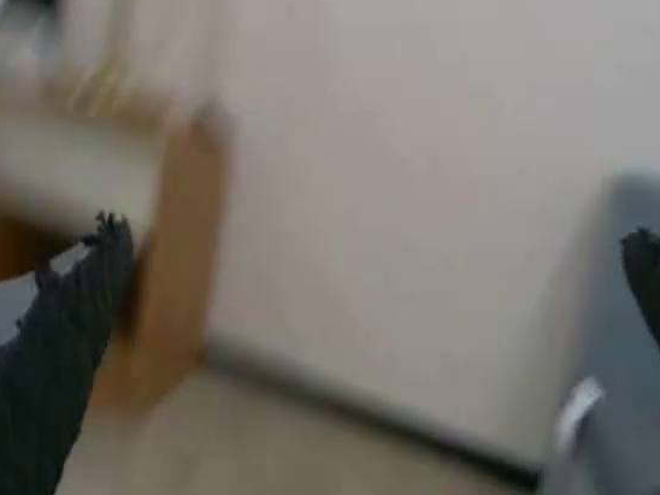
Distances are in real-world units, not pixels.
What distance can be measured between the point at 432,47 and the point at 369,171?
24.8cm

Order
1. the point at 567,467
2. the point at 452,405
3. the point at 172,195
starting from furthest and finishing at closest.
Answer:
the point at 452,405, the point at 172,195, the point at 567,467

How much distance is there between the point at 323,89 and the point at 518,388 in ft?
2.201

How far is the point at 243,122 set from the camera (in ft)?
4.572

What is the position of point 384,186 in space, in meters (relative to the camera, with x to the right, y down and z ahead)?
(0.125, -0.105, 1.335)

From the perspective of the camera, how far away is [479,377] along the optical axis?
1.325 m

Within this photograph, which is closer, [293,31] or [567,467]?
[567,467]

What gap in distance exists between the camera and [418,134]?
130.8 cm

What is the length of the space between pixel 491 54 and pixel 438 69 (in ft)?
0.373

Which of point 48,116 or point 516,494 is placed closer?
point 48,116

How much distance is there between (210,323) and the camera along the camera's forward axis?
145.6 centimetres

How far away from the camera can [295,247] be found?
1392 millimetres

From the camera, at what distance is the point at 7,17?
1289mm

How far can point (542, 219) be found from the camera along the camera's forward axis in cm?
126.6

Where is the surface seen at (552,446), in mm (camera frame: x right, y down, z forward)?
(486, 326, 1281)

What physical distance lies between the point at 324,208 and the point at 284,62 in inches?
10.73

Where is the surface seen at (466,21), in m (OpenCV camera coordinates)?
(0.295, -0.367, 1.264)

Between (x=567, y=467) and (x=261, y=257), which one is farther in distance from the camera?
(x=261, y=257)

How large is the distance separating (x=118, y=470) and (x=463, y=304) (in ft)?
2.491

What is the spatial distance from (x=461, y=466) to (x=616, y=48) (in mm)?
759

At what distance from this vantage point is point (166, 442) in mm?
1134

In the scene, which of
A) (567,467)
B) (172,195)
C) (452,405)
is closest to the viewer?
(567,467)

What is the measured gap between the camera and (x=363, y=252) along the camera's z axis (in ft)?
4.457
